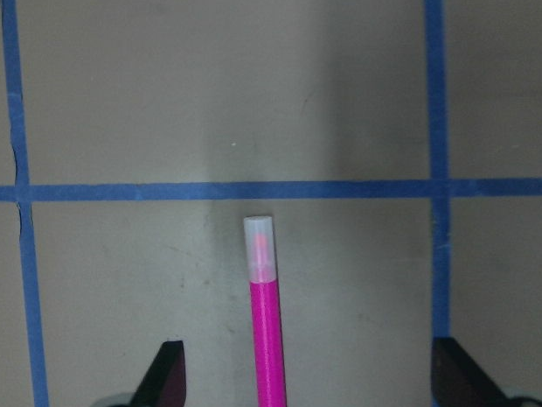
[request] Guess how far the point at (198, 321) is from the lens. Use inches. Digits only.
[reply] 9.5
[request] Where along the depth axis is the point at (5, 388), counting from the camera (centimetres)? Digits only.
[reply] 25.9
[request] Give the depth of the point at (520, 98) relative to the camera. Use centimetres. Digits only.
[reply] 21.4
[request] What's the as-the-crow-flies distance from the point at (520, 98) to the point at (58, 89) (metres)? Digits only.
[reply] 0.257
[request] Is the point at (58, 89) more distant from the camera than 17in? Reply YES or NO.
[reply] NO
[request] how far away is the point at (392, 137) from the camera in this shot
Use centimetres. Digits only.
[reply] 22.1
